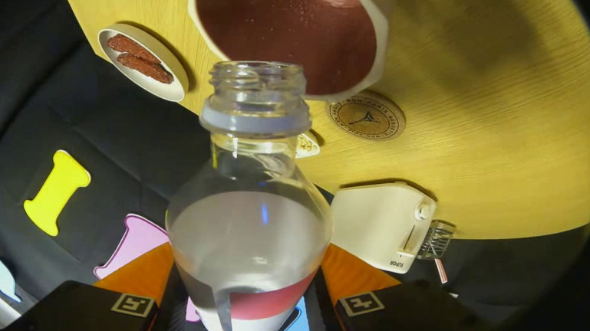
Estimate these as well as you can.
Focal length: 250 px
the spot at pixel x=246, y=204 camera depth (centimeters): 8
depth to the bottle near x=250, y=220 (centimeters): 8
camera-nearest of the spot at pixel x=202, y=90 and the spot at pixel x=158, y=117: spot at pixel x=202, y=90
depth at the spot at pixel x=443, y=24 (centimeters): 13
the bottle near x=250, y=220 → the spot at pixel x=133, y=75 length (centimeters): 49
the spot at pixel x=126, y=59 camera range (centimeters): 35
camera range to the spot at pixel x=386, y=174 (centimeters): 43
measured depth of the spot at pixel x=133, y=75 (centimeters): 40
